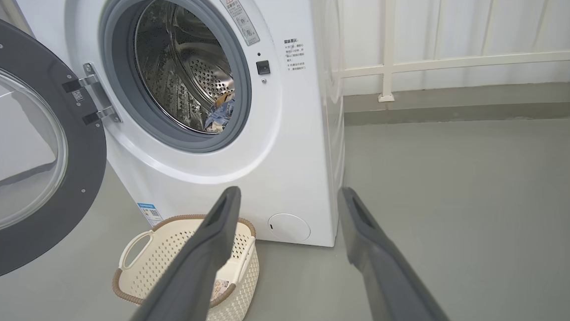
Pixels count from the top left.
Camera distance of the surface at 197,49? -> 28.2 in or so.
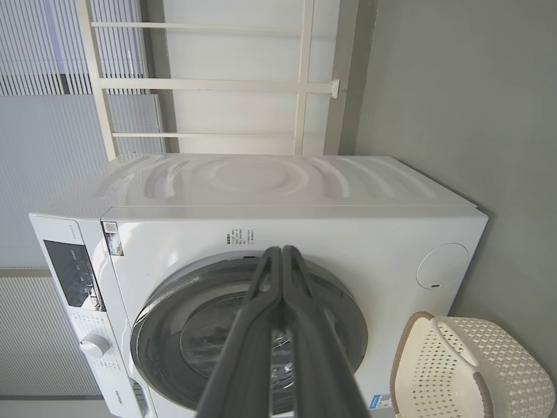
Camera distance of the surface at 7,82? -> 40.3 in or so.
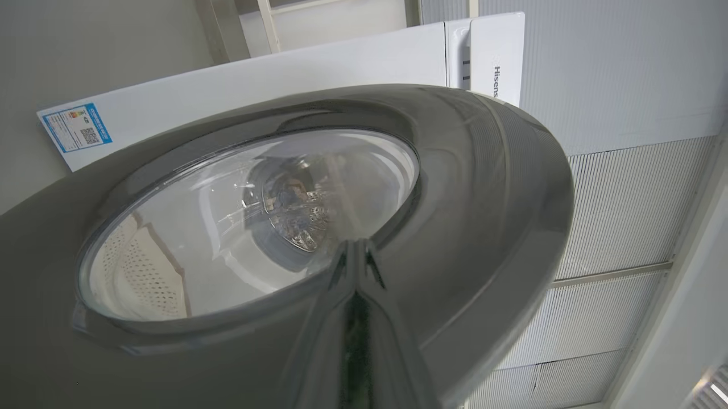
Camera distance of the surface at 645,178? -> 49.4 in or so.
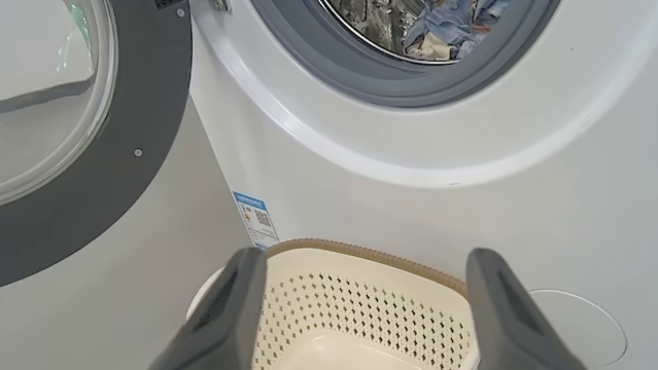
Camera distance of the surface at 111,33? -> 17.3 in or so.
